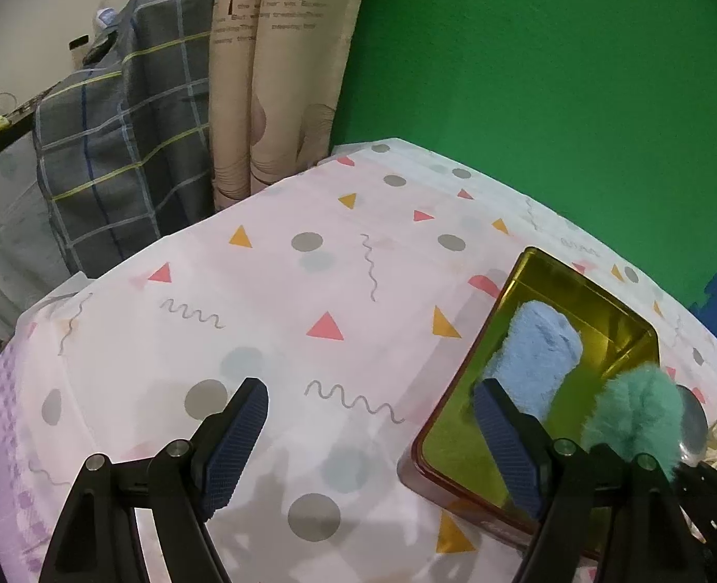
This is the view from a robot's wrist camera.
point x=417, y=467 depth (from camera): 144 mm
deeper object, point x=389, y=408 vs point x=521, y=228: Point x=521, y=228
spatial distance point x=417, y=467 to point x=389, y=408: 65 mm
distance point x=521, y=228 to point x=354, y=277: 247 mm
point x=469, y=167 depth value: 491 mm
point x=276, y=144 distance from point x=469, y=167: 316 mm
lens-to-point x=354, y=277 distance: 285 mm
